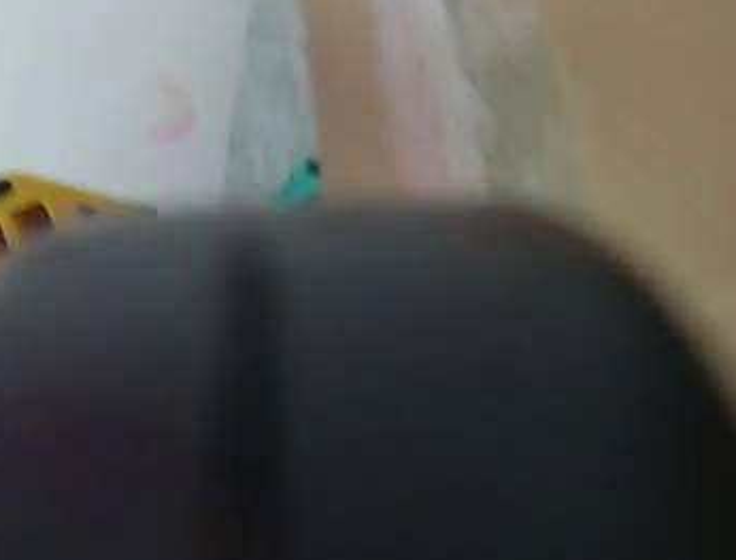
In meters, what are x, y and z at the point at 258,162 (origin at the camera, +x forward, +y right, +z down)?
(0.644, -0.079, -0.084)

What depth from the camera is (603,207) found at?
15.6 cm

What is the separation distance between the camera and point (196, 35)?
0.727m

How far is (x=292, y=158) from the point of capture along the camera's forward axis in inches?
23.64

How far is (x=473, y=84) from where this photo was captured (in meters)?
0.187

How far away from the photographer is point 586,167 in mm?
160

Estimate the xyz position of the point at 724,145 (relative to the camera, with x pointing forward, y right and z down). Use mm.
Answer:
(137, 58, -21)

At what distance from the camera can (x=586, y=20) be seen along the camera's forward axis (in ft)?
0.531

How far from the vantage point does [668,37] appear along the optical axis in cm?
14.7

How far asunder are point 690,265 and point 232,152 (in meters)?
0.568

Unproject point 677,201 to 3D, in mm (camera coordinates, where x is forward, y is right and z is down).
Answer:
(143, 52, -13)

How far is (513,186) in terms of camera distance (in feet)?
0.574

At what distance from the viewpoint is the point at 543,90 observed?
0.557ft

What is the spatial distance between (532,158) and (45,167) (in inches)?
22.91
